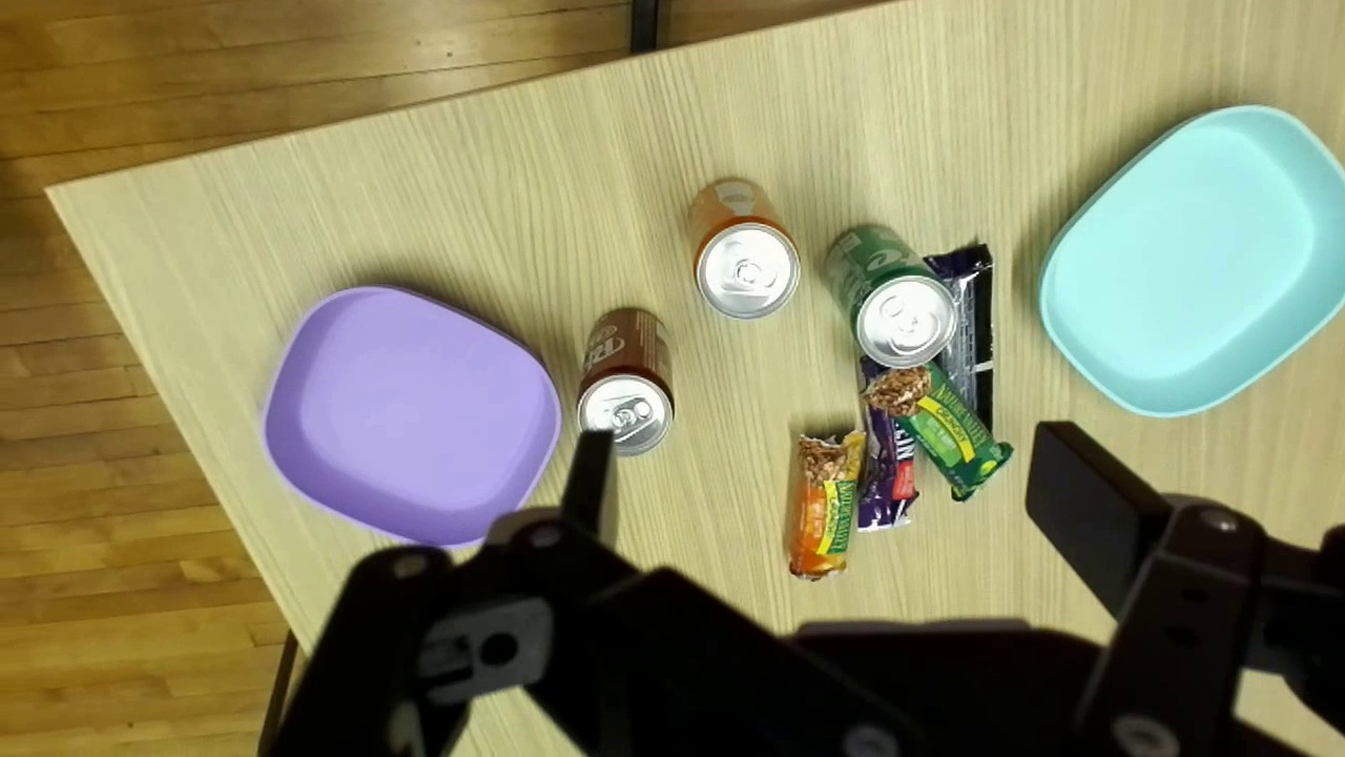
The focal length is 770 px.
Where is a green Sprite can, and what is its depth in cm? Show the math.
Position in the image: (894, 298)
Edges: (851, 327), (924, 264)
Apparent size = √((924 − 851)² + (327 − 264)²) = 96 px
Physical size ≈ 5.1 cm
Depth = focal length × physical size / apparent size = 770 × 5.1 / 96 = 40.9 cm
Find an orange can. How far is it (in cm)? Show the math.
Position in the image: (744, 245)
Edges: (695, 273), (782, 226)
Apparent size = √((782 − 695)² + (273 − 226)²) = 99 px
Physical size ≈ 5.1 cm
Depth = focal length × physical size / apparent size = 770 × 5.1 / 99 = 39.7 cm
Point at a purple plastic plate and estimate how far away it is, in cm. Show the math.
Position in the image: (413, 406)
Edges: (283, 360), (539, 477)
Apparent size = √((539 − 283)² + (477 − 360)²) = 281 px
Physical size ≈ 18.5 cm
Depth = focal length × physical size / apparent size = 770 × 18.5 / 281 = 50.7 cm
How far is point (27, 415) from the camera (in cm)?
135.6
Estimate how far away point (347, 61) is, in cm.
112.0
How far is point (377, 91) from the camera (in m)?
1.141
